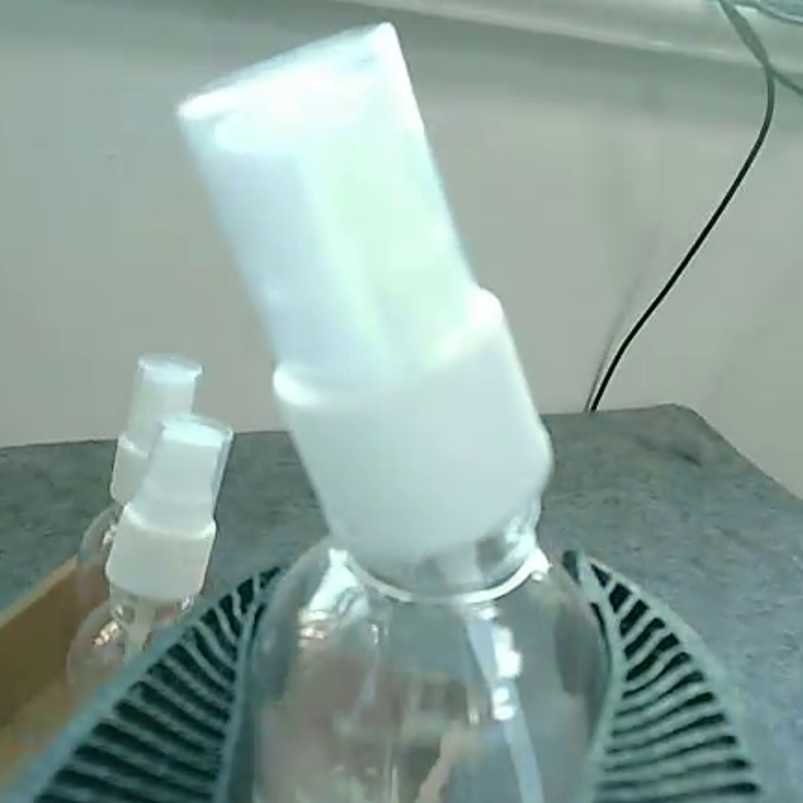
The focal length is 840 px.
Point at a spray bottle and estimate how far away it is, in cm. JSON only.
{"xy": [164, 538], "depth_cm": 19.2}
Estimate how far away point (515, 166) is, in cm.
47.2
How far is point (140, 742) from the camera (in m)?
0.087
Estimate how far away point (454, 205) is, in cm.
47.1
